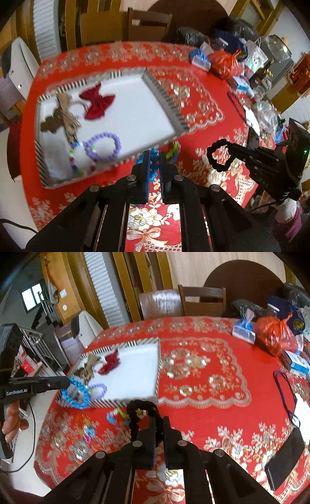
I'm checking: the big red embroidered tablecloth at (213, 407) further than 10 centimetres from the camera?
Yes.
I'm checking: the little coloured clips at (87, 426) further than 50 centimetres from the camera?
No.
I'm checking: the spot at pixel (87, 334) further than 180 centimetres from the camera?
No.
I'm checking: the spot at pixel (142, 403) further than 7.1 centimetres from the camera?
Yes.
I'm checking: the spot at pixel (96, 425) further than 20 centimetres from the camera?
Yes.
I'm checking: the spot at pixel (213, 330) further than 20 centimetres from the camera?
Yes.
Work out how far the spot at pixel (110, 320) is from the camera's viewpoint. I need it in centimeters.
101.9
Estimate the camera's range to the spot at pixel (135, 458). I need it in centimeters.
6.9
